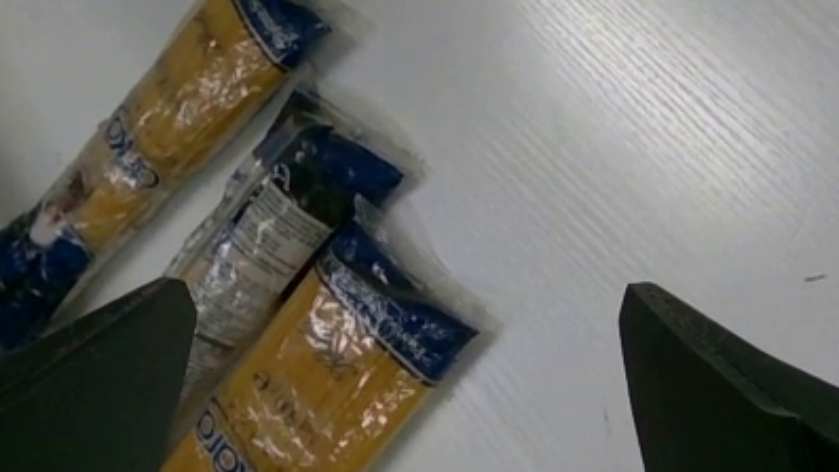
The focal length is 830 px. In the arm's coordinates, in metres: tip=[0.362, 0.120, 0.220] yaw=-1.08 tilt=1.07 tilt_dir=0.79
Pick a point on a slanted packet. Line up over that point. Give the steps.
Slanted packet: pixel (301, 187)
Spot straight below the gripper: (669, 296)
Error right in the picture: about -0.160 m
Error up in the picture: about 0.049 m
Picture right, in the arm's axes = (cos(yaw), sin(yaw)) = (cos(-1.08), sin(-1.08)) = (0.471, -0.882)
Picture up, in the arm's axes = (-sin(yaw), cos(yaw)) = (0.882, 0.471)
Move = error right * picture right + error up * picture up = -0.160 * (0.471, -0.882) + 0.049 * (0.882, 0.471) = (-0.032, 0.164) m
Goal = tip + move = (0.362, 0.120) + (-0.032, 0.164) = (0.330, 0.284) m
Distance to move = sqrt((-0.032)^2 + 0.164^2) = 0.167 m
Lined up before the move (within 0.02 m)? 0.167 >= 0.02, so no
